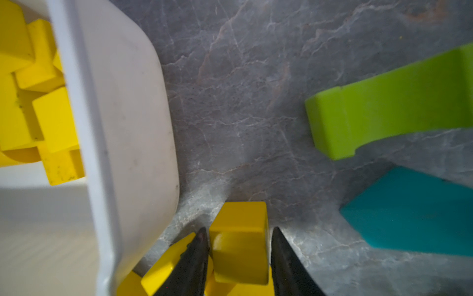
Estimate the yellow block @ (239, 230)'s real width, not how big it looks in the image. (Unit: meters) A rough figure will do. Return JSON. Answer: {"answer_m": 0.03}
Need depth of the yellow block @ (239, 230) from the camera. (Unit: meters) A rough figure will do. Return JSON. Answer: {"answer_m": 0.08}
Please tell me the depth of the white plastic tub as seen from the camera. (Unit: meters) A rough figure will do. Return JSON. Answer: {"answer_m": 0.06}
